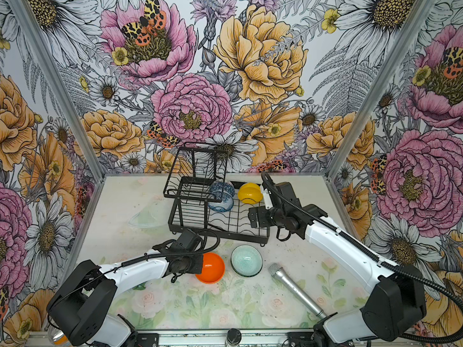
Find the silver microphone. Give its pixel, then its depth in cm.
(276, 269), 87.4 cm
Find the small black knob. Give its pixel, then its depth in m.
(233, 335), 0.686 m
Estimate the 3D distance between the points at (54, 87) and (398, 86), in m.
1.23
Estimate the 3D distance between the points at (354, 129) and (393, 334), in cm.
87.9
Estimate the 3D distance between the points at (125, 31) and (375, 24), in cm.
81.5
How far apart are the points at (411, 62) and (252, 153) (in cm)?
63.4
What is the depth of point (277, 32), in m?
0.80
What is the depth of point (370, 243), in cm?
99.4
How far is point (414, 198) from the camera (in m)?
0.78
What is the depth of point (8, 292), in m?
0.70
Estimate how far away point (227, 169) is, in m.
1.27
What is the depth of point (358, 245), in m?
0.50
